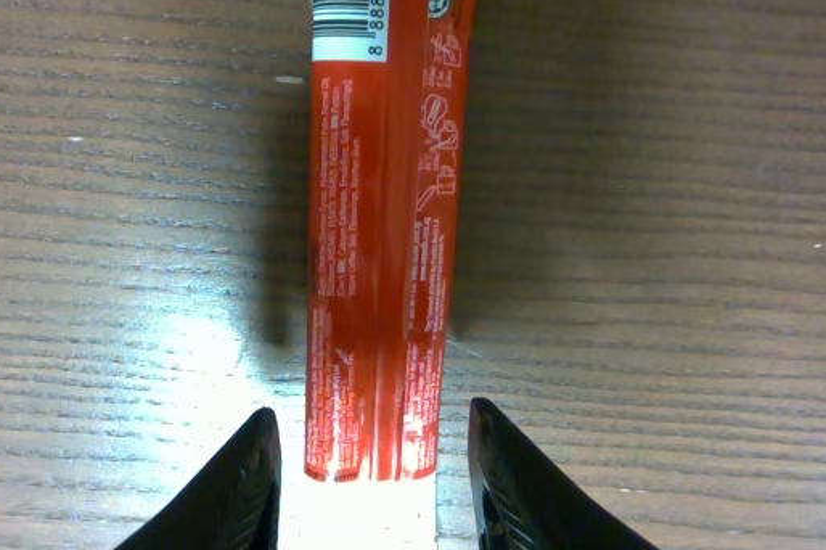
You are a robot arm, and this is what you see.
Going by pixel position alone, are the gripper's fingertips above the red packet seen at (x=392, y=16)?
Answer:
no
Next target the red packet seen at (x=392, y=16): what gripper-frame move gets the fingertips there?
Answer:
right by 0.5 cm, up by 7.2 cm, forward by 2.1 cm
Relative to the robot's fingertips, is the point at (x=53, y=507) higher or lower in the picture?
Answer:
lower
